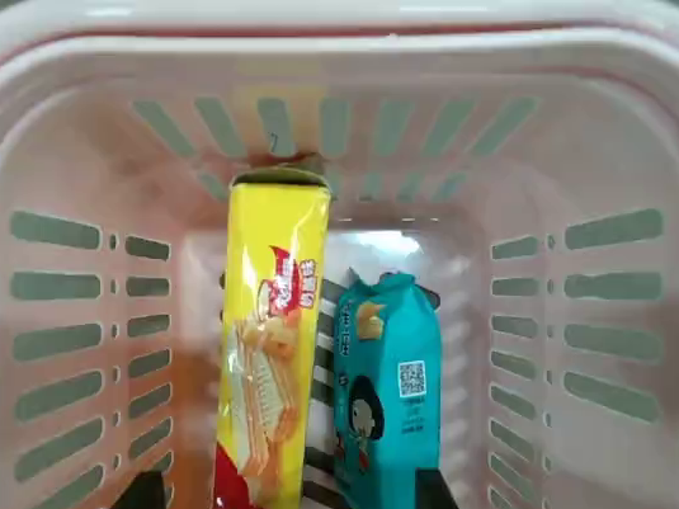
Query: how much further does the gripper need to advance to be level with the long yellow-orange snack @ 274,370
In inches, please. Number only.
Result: 0.3
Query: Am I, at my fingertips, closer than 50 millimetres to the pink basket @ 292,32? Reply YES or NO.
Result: NO
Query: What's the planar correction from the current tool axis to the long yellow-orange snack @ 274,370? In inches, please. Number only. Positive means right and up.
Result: (-0.2, 1.3)
